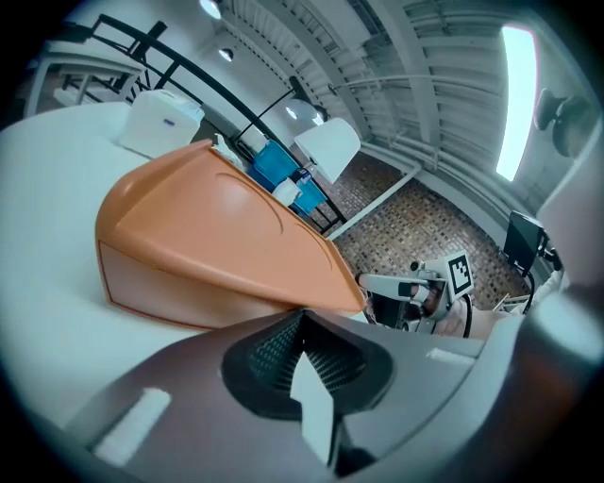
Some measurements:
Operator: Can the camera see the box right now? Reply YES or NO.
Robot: YES.
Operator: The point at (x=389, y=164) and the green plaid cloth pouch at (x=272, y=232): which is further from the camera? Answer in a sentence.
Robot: The camera can't see the green plaid cloth pouch from here.
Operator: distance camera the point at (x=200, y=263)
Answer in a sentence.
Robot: From the look of it, the point at (x=200, y=263) is 6.4 centimetres from the camera.
